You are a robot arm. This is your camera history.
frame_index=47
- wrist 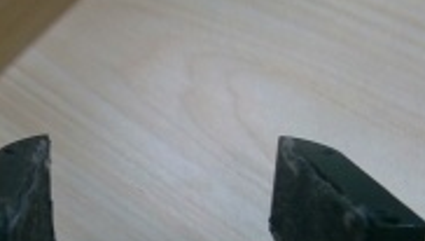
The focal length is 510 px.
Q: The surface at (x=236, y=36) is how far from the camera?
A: 16.5 cm.
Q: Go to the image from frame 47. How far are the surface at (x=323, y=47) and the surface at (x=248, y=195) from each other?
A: 5.7 cm.
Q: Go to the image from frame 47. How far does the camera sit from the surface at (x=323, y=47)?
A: 16.6 cm.
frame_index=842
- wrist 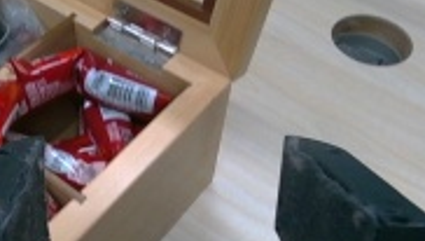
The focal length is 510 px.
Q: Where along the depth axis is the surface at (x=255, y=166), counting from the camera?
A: 27.8 cm.
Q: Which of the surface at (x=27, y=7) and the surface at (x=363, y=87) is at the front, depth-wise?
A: The surface at (x=27, y=7).
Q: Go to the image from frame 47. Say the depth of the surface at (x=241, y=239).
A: 12.7 cm.
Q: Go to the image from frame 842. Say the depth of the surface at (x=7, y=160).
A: 8.5 cm.
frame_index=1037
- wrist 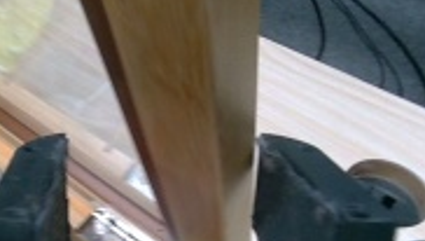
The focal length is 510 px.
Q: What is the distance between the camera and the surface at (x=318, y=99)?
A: 37.8 cm.
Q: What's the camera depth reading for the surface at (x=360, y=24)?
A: 156.1 cm.
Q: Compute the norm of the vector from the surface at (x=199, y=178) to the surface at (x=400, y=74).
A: 141.1 cm.
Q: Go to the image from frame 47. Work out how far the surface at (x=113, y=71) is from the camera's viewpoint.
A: 15.1 cm.
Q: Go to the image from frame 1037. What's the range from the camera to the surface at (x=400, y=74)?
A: 142.8 cm.
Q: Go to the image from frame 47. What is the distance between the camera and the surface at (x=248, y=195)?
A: 13.4 cm.
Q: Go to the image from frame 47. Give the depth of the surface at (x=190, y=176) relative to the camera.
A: 13.5 cm.
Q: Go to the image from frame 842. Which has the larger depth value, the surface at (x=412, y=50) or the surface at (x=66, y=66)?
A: The surface at (x=412, y=50).
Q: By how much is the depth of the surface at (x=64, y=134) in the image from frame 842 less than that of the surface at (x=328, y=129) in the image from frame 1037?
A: 12.6 cm.
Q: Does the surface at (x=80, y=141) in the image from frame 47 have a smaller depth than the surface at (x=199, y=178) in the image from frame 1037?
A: No.
